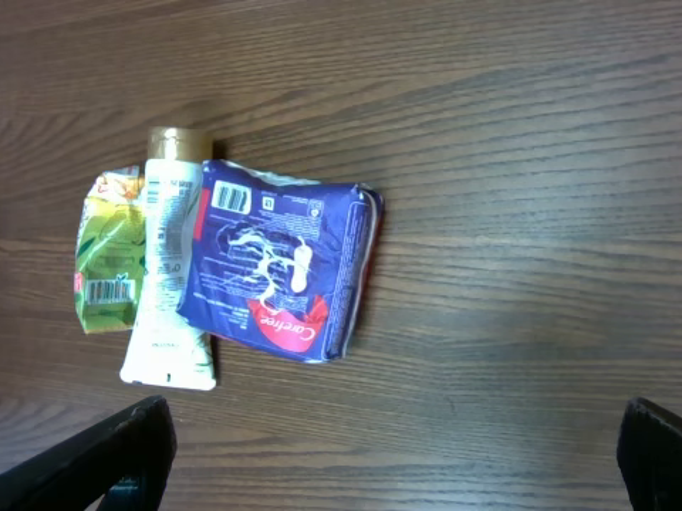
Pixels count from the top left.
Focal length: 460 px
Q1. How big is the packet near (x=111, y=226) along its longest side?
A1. I'd say 131 millimeters.

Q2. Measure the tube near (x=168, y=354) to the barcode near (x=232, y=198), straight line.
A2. I'd say 147 millimeters.

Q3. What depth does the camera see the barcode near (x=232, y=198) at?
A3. 326 millimeters, roughly.

